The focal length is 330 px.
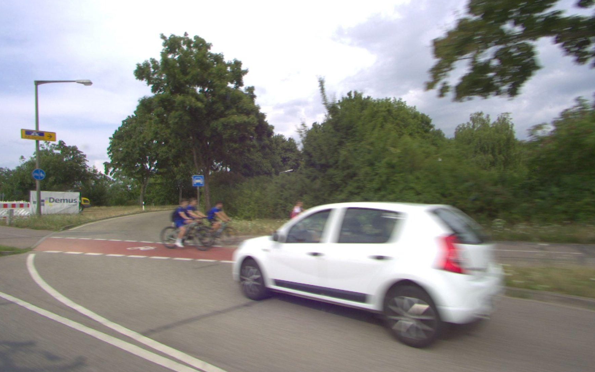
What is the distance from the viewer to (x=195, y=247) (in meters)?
11.0

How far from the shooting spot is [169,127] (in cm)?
2251

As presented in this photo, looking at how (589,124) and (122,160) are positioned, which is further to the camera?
(122,160)

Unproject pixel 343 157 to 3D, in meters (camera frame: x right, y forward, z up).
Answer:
(2.11, 15.34, 1.25)

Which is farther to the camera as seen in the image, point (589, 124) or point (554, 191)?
point (554, 191)

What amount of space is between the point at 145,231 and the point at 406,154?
44.1 ft

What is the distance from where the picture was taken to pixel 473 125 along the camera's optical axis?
40322mm

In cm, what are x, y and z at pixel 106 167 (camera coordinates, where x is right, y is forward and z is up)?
(-2590, 4462, 237)

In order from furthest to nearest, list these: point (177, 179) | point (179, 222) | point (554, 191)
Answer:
point (177, 179)
point (554, 191)
point (179, 222)

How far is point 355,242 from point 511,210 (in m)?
11.3

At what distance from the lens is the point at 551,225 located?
11837 mm

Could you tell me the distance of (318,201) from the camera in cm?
1794

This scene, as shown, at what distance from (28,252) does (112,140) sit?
42.9 m

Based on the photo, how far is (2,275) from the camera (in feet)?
21.3

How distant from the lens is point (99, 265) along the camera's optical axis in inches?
306

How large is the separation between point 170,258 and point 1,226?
13.9m

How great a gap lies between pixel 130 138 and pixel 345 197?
128 feet

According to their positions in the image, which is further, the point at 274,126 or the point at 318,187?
the point at 274,126

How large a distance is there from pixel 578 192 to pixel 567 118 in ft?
13.7

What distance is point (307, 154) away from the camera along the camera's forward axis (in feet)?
56.2

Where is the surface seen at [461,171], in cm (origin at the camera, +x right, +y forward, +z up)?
(682, 1395, 58)

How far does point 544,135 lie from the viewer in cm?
1372

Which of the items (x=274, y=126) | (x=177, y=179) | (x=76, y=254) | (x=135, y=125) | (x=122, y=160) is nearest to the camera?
(x=76, y=254)
